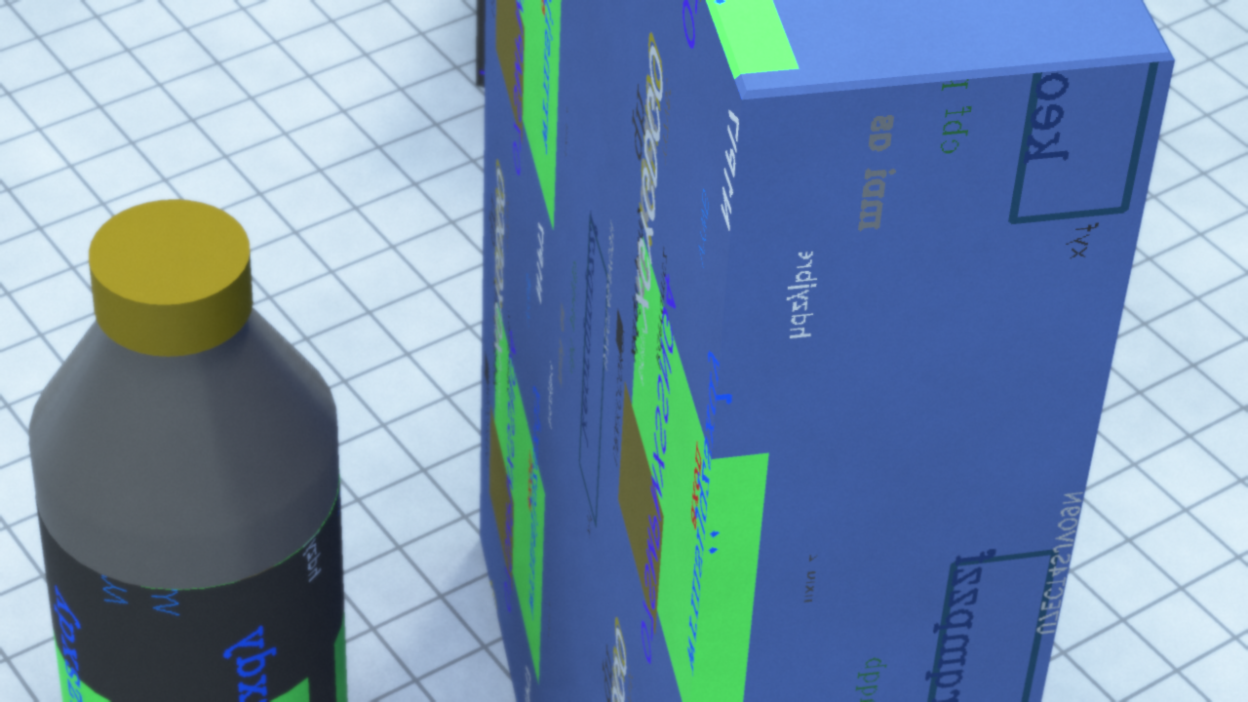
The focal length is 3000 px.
Q1. Please estimate how far the spot at (561, 263) lies from the bottle seen at (188, 481). Measure in inches.
A1. 3.3

Q2. Pick the farther one: the spot at (607, 126) or the spot at (250, 333).
A2. spot at (250, 333)

Q3. What depth does the camera see the bottle seen at (188, 481) at? Measure in inches.
A3. 22.3

Q4. Camera distance of the spot at (112, 484)? Measure in inches.
A4. 22.3

Q5. What's the as-the-crow-flies distance from the spot at (652, 593) to the spot at (607, 126)? Measure in inches.
A5. 3.0

Q6. Could you check which is nearer to the camera, the spot at (561, 263) or the spot at (147, 192)?
A6. spot at (561, 263)

Q7. Roughly how far is the spot at (112, 484) from the spot at (147, 192) in the actual scene? Measure in inches.
A7. 9.6

Q8. Between the spot at (250, 333) and the spot at (591, 680), what's the distance? Measure in inches.
A8. 3.6

